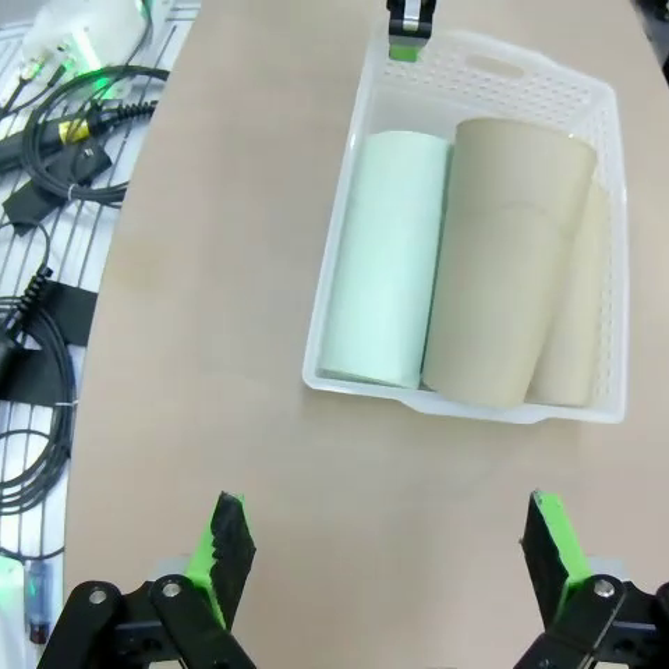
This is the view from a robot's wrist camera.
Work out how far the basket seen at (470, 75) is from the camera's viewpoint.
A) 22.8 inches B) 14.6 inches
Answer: B
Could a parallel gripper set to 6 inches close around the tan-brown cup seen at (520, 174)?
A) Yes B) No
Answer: A
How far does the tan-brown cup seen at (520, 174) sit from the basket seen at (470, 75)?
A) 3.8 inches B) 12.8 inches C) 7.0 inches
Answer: C
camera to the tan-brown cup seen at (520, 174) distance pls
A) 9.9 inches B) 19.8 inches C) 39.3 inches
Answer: A
